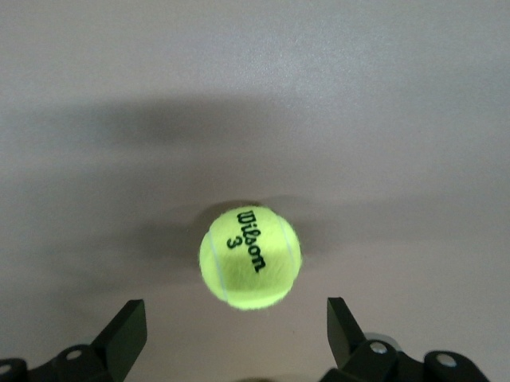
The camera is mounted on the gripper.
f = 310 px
Query: More than 4 centimetres wide: is that true of the tennis ball?
Result: yes
Query: Depth estimate for the tennis ball, please. (Unit: cm) Digits only.
Result: 18.5
